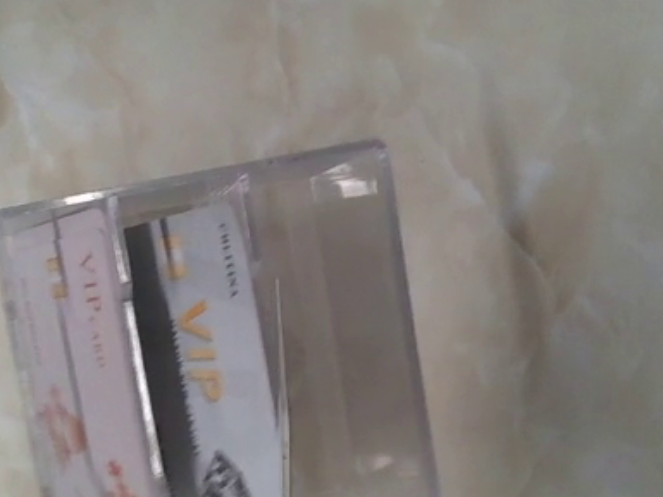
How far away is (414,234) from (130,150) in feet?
0.311

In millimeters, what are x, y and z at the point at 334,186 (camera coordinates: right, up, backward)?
(1, 20, -219)

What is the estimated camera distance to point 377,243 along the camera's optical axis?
22.0 cm

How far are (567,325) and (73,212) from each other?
0.516ft

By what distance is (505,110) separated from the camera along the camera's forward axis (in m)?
0.224

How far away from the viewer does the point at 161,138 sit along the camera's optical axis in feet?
0.706

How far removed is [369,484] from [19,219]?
0.460 feet

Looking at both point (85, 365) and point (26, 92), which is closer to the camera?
point (85, 365)

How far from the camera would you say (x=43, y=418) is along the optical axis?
0.206 meters

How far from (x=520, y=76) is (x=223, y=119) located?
0.096 meters

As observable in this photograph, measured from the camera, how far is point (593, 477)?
0.226 meters

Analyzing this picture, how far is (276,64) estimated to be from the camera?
8.59 inches

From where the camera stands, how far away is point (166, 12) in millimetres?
215

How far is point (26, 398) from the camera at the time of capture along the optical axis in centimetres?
21.0

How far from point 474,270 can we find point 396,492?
3.04 inches

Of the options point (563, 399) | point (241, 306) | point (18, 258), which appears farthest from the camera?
point (563, 399)

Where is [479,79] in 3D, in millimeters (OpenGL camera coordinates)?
(47, 54, -223)

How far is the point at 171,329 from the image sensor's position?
0.171 m

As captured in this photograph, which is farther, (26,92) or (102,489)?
(26,92)

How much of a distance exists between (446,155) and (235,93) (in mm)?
70

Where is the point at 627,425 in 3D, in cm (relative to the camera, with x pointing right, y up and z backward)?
(9.8, -5.9, -22.7)

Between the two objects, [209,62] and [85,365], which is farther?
[209,62]

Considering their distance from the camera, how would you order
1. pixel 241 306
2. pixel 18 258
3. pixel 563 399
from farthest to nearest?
1. pixel 563 399
2. pixel 18 258
3. pixel 241 306
